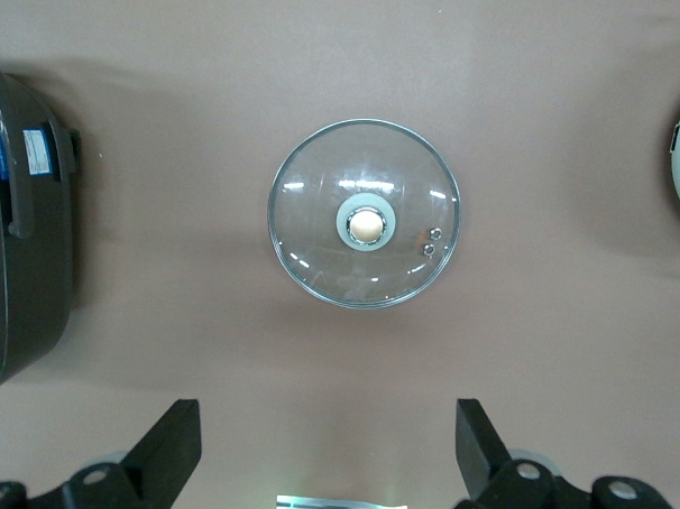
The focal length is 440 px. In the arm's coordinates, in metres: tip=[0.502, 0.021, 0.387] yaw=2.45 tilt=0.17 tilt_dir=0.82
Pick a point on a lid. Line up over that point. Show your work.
Lid: pixel (365, 212)
Spot straight below the gripper: (350, 224)
Error right in the image ≈ 0.017 m
Error up in the image ≈ 0.014 m
Image right, in the arm's axes = (cos(yaw), sin(yaw)) = (cos(2.45), sin(2.45)) = (-0.770, 0.638)
Image up, in the arm's axes = (-sin(yaw), cos(yaw)) = (-0.638, -0.770)
Move = error right * image right + error up * image up = 0.017 * (-0.770, 0.638) + 0.014 * (-0.638, -0.770) = (-0.022, 0.000) m
New position = tip + move = (0.502, 0.021) + (-0.022, 0.000) = (0.480, 0.021) m
Distance to move = sqrt((-0.022)^2 + 0.000^2) = 0.022 m
Lined up already (within 0.02 m)? 0.022 >= 0.02, so no
